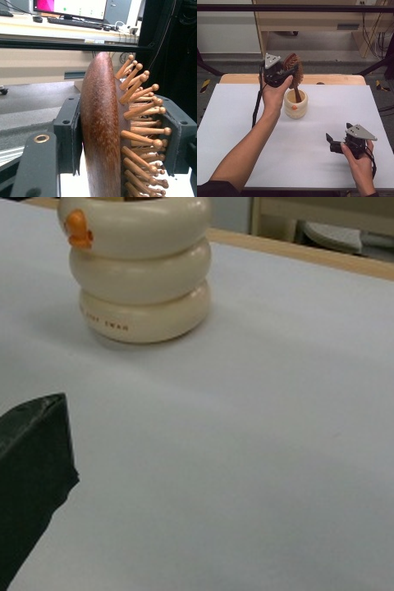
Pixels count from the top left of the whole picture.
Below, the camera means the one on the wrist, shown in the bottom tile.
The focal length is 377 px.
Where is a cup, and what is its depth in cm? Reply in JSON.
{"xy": [142, 258], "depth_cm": 23.6}
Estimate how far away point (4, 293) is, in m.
0.34
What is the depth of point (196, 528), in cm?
17.5
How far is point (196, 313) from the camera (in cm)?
28.3
